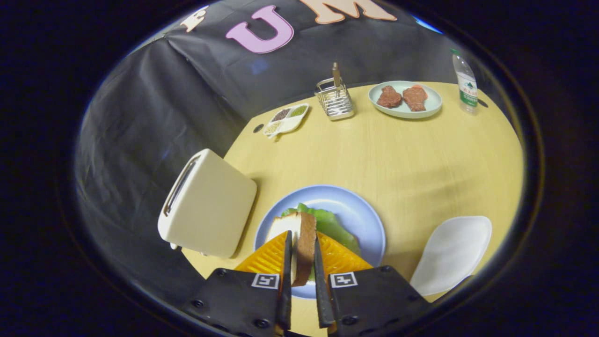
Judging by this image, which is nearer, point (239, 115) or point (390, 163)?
point (390, 163)

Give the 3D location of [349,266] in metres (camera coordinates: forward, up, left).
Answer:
(0.080, -0.069, -0.030)

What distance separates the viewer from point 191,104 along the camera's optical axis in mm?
567

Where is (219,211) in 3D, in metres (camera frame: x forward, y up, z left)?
(0.251, -0.080, 0.159)

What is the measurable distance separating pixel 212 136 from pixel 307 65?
0.617 meters

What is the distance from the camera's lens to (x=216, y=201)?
0.821 ft

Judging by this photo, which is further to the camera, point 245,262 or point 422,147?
point 422,147

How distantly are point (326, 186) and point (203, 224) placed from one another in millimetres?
233

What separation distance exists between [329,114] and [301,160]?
166 mm

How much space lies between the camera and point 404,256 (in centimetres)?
14.7

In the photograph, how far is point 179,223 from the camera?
178 millimetres

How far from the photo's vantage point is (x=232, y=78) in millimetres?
582

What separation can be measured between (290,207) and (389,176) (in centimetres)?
18.1

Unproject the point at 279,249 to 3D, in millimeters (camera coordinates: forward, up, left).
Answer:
(105, -67, 19)

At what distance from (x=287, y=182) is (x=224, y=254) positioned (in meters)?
0.232

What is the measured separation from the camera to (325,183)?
0.289 metres

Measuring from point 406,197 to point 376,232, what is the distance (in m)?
0.080

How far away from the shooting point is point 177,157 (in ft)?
1.779

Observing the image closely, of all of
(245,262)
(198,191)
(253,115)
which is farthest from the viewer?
(253,115)

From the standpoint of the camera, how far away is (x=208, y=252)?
0.217m

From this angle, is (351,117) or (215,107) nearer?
(351,117)

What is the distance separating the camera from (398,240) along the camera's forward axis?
0.164m

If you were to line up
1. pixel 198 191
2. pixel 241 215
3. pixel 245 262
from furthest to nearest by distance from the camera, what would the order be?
pixel 241 215 → pixel 198 191 → pixel 245 262
